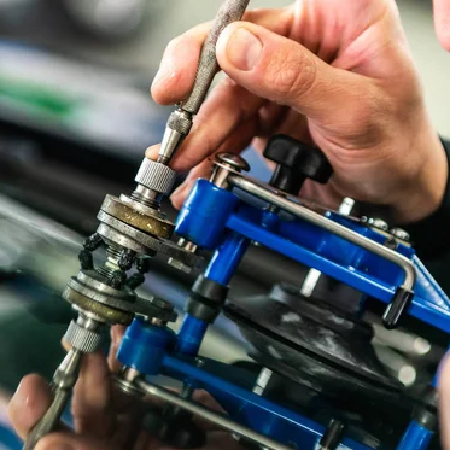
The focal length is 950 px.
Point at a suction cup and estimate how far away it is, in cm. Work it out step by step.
Location: (314, 345)
Opposite edges: (233, 303), (404, 397)
Size in pixels = √((404 - 233)² + (397 - 303)²) = 195 px
Physical size ≈ 7.6 cm
Distance = focal length · physical size / size in pixels = 950 · 7.6 / 195 = 37.0 cm
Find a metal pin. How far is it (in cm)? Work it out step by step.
Location: (314, 272)
Opposite edges: (304, 294), (351, 198)
Size in pixels = √((351 - 304)² + (294 - 198)²) = 107 px
Physical size ≈ 4.3 cm
Distance = focal length · physical size / size in pixels = 950 · 4.3 / 107 = 38.2 cm
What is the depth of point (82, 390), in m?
0.29
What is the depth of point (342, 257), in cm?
35.9
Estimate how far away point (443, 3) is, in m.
0.34
